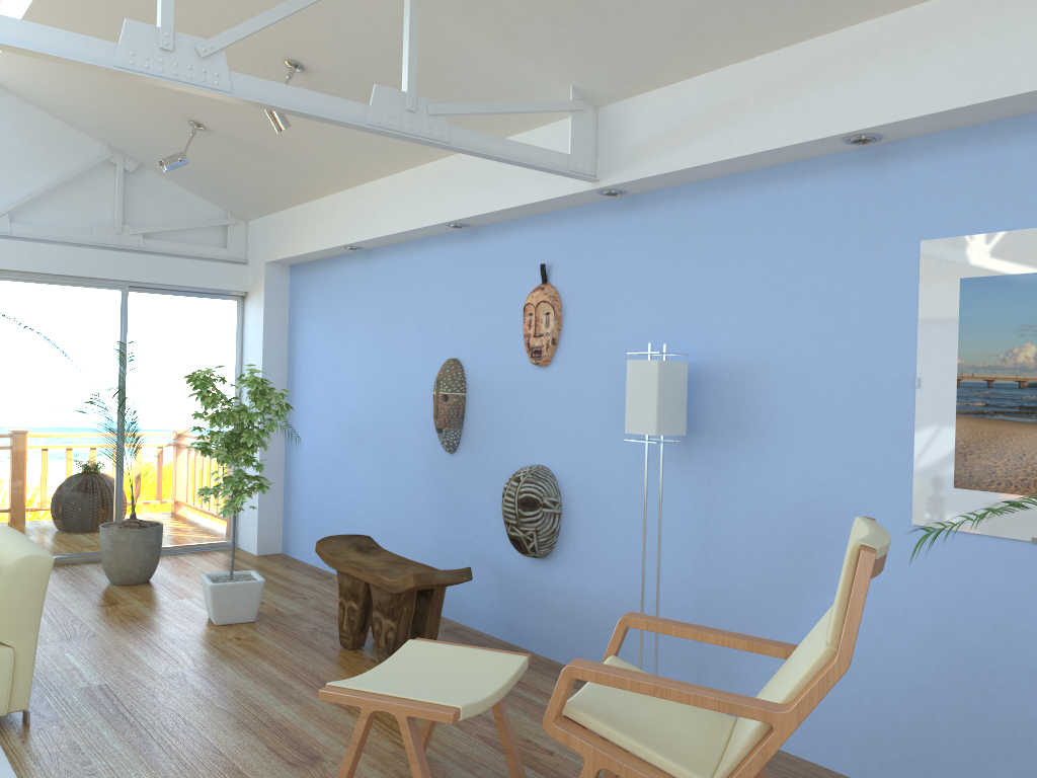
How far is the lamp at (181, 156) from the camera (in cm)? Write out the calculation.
Opposite edges: (201, 125), (164, 172)
True size ~ 37.2 cm
Size in the image = sqrt((201 - 164)**2 + (172 - 125)**2) = 60 px
Focal length ~ 900 px
Distance = focal length * true size / size in the image = 900 * 37.2 / 60 = 558.0 cm
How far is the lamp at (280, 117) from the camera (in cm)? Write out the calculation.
Opposite edges: (293, 60), (277, 133)
True size ~ 36.7 cm
Size in the image = sqrt((293 - 277)**2 + (133 - 60)**2) = 75 px
Distance = focal length * true size / size in the image = 900 * 36.7 / 75 = 440.4 cm
